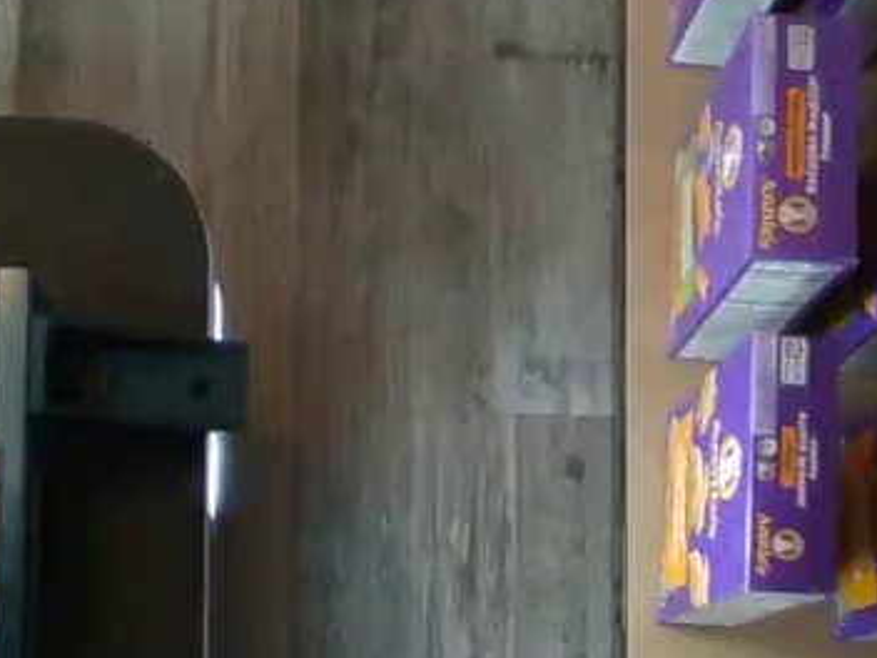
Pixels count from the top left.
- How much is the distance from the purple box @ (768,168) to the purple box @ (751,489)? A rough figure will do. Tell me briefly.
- Estimated: 0.18 m.
